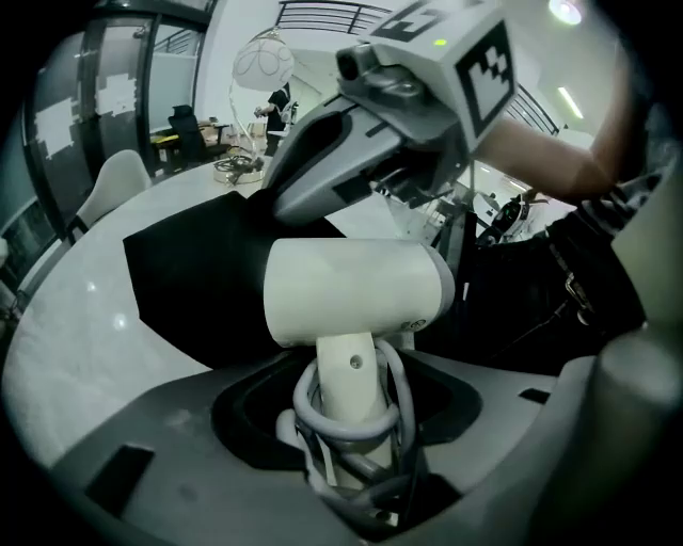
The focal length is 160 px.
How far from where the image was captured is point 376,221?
43.1cm

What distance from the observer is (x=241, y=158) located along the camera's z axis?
1.176 ft

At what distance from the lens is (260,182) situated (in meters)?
0.384

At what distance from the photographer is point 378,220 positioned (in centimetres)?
44.2

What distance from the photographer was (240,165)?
13.40 inches

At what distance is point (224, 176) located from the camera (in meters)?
0.320
